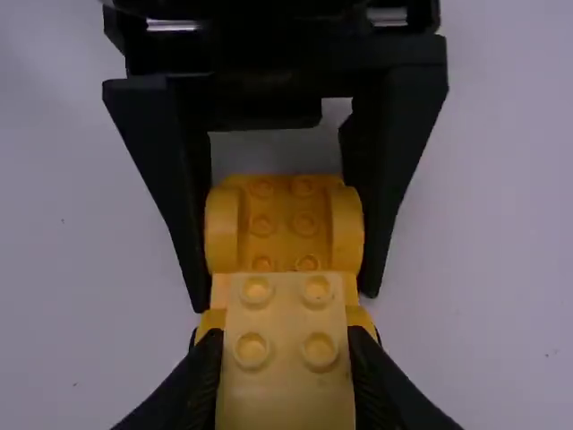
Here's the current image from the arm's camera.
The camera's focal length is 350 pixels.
1. Do you think the spot at pixel (510, 306) or the spot at pixel (158, 104) is closer to the camera?
spot at pixel (158, 104)
2. Do you think the spot at pixel (9, 114) or the spot at pixel (360, 302) is closer to the camera?
spot at pixel (360, 302)
3. Do you think the spot at pixel (222, 232) or the spot at pixel (466, 179) is closer to the camera?
spot at pixel (222, 232)
4. Where along the depth axis is the spot at pixel (113, 59), counting from the camera, in millimetres? Digits only.
210
5. Determine the distance from the spot at pixel (158, 104) to the spot at pixel (360, 302). Give it in millimetres. Digits only.
101
